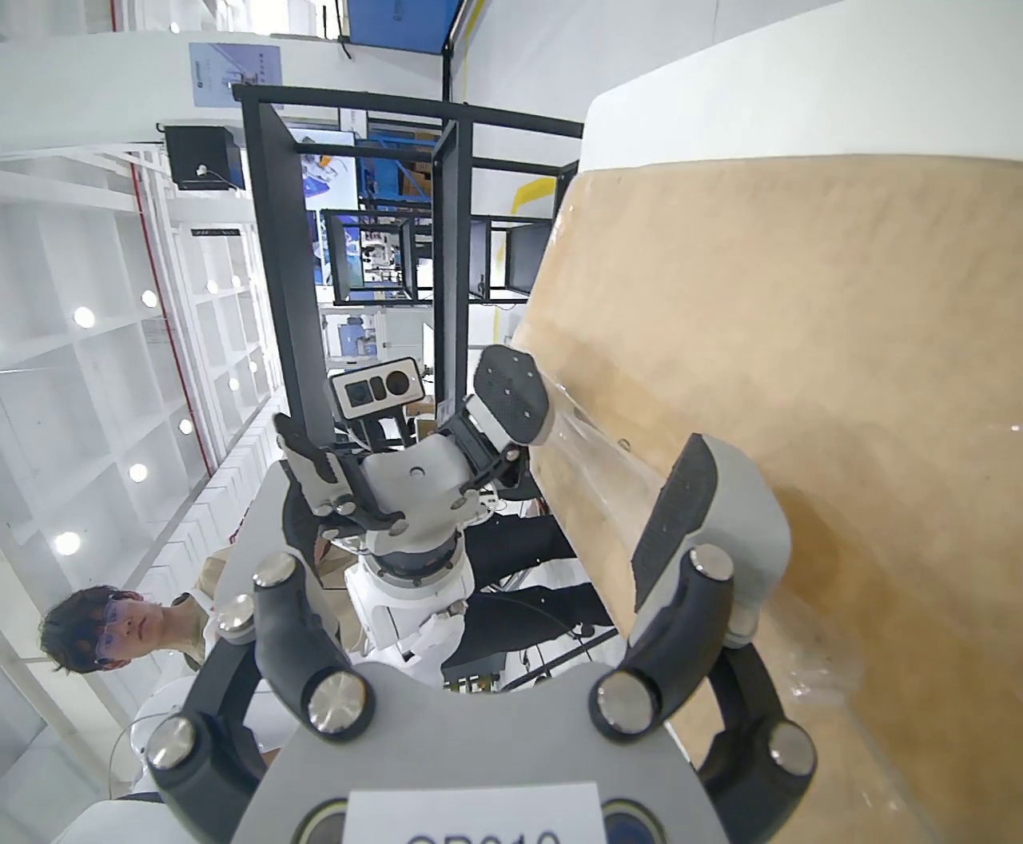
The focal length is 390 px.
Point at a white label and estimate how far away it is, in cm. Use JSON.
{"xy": [538, 813], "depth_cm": 4.6}
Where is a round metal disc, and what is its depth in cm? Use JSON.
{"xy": [339, 698], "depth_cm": 5.7}
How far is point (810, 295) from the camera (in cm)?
10.5
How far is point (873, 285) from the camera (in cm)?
8.9
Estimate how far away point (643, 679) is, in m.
0.058
